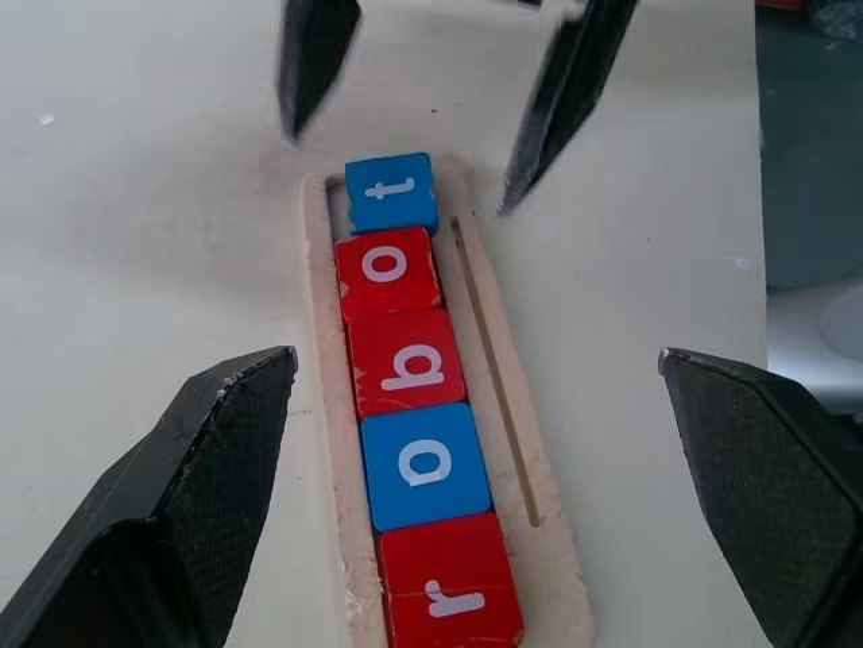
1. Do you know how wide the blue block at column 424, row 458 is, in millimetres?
Maybe 31 millimetres.
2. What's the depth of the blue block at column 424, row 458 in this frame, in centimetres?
That's 14.4 centimetres.
